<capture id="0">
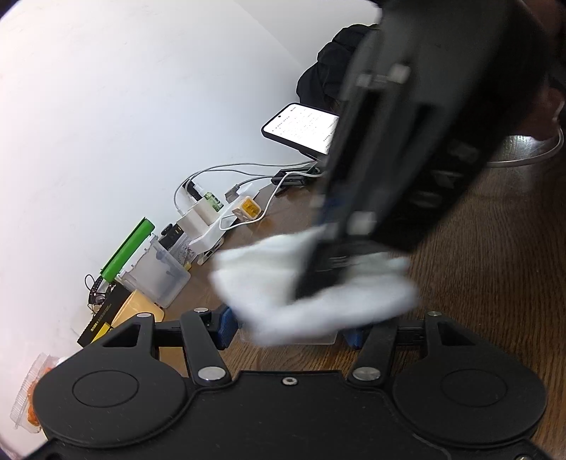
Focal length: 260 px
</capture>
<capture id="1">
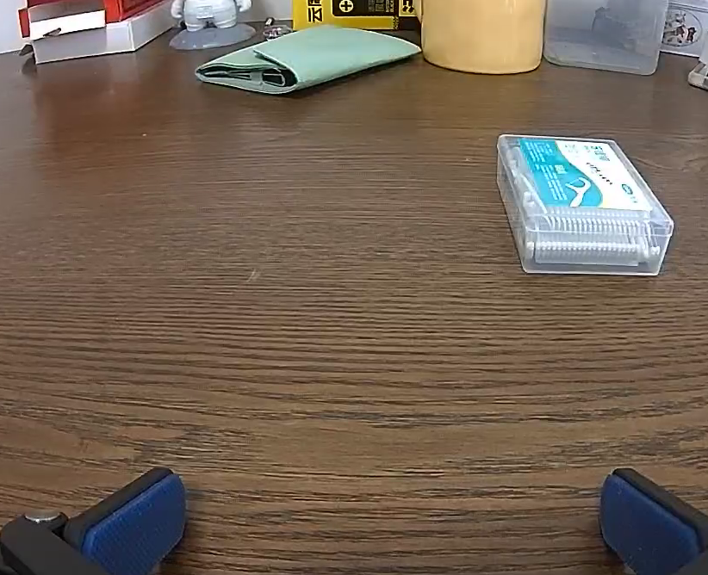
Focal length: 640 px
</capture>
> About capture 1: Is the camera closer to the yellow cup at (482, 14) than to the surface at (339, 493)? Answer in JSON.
{"value": false}
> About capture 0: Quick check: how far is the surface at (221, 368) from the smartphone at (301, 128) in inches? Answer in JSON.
{"value_in": 11.9}
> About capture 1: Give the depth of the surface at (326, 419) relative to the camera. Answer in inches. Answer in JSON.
{"value_in": 7.0}
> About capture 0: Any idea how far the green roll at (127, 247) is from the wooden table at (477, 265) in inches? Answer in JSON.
{"value_in": 21.4}
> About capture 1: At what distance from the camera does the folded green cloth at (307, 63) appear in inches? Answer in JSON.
{"value_in": 16.2}
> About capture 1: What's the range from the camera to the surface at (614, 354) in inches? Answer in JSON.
{"value_in": 7.7}
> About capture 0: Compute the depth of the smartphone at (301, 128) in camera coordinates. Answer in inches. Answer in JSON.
{"value_in": 12.3}
